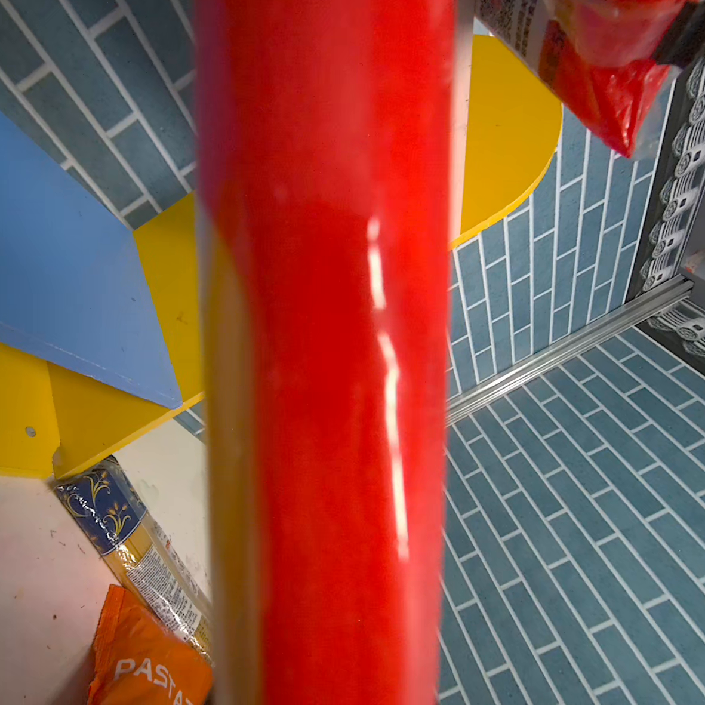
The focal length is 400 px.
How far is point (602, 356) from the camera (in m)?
0.812
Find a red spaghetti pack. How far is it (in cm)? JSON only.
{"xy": [603, 42], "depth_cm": 12.7}
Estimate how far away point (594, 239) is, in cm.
68.1
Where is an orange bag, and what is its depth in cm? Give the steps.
Pixel: (150, 668)
Endpoints: (93, 643), (198, 653)
Size in pixels = √((198 - 93)² + (653 - 643)²) = 105 px
Physical size ≈ 9.3 cm
Distance from the camera = focal length × physical size / size in pixels = 400 × 9.3 / 105 = 35.4 cm
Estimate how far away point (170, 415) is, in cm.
36.2
